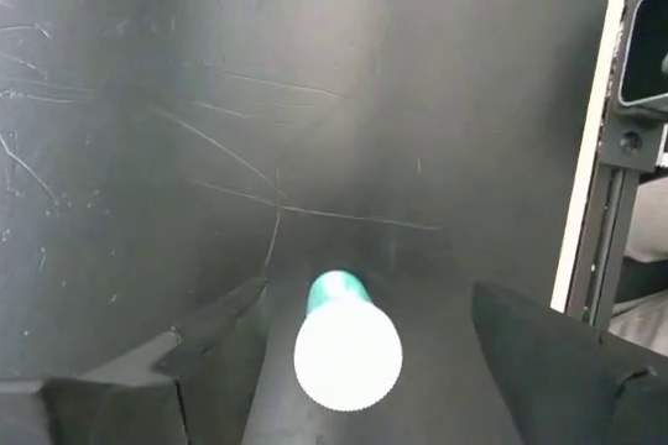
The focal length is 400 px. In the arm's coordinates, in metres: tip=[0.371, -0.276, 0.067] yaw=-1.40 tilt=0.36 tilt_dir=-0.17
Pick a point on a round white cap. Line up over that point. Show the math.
Round white cap: pixel (348, 356)
Going straight down, the gripper lands at: (374, 295)
Offset right in the image: about -0.008 m
Offset up in the image: about -0.014 m
Image right, in the arm's axes = (cos(yaw), sin(yaw)) = (cos(-1.40), sin(-1.40)) = (0.170, -0.985)
Image up, in the arm's axes = (-sin(yaw), cos(yaw)) = (0.985, 0.170)
Move = offset right * image right + offset up * image up = -0.008 * (0.170, -0.985) + (-0.014) * (0.985, 0.170) = (-0.015, 0.005) m
Target = tip + move = (0.371, -0.276) + (-0.015, 0.005) = (0.356, -0.271) m
Length of the move = sqrt((-0.015)^2 + 0.005^2) = 0.016 m
Already lined up (within 0.02 m)? 0.016 < 0.02, so yes
